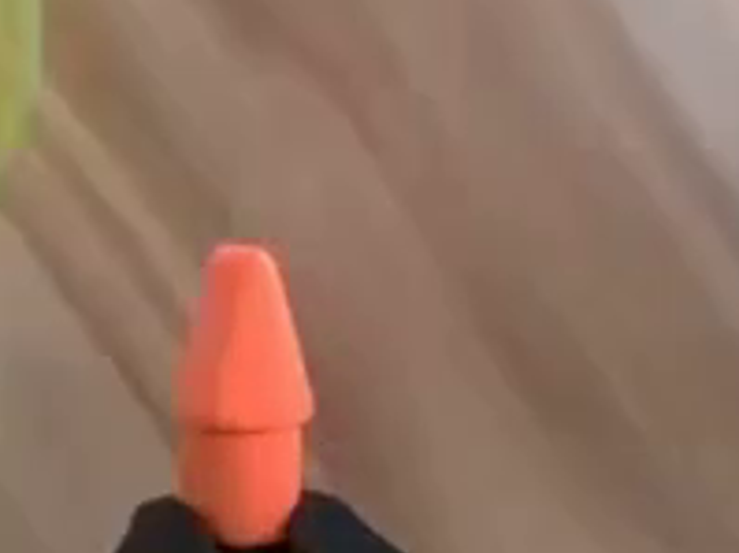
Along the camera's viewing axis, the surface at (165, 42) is 4.7 inches out.
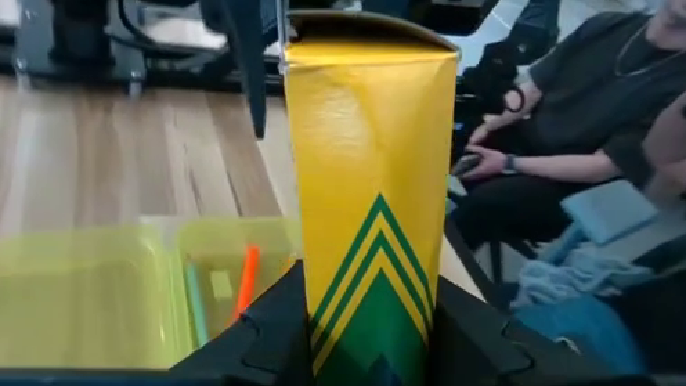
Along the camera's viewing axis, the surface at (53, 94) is 17.9 inches out.
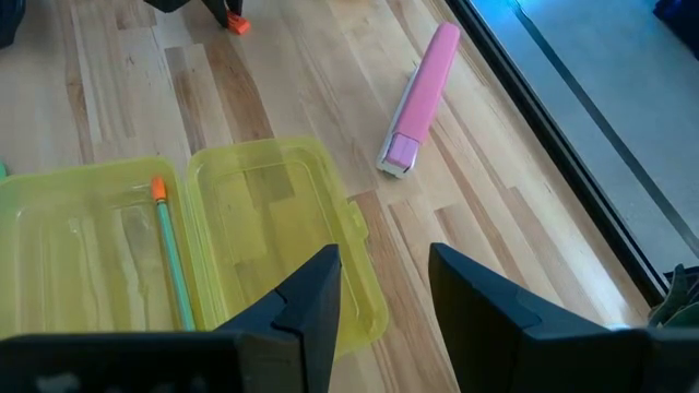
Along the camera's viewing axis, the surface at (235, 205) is 13.9 inches out.
